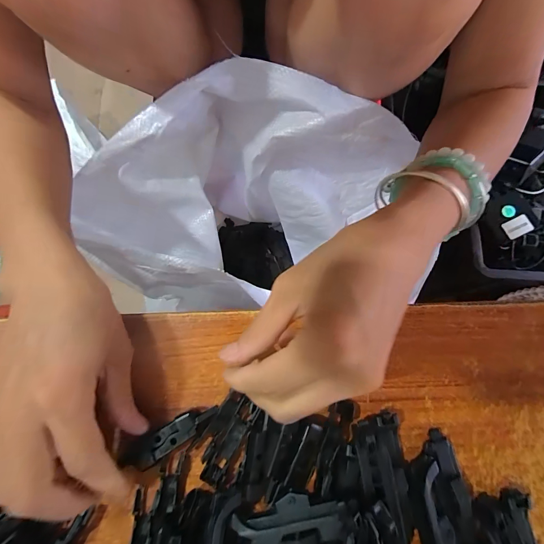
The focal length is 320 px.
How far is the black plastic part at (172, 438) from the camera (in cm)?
19.9
